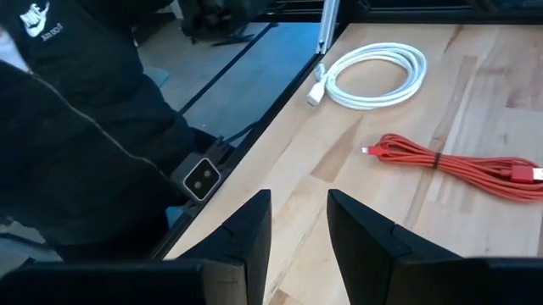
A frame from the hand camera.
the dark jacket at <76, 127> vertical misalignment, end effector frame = 1.7 in down.
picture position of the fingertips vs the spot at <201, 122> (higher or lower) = Lower.
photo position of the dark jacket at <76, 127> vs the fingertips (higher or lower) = Higher.
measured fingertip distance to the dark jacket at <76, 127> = 15.4 in.
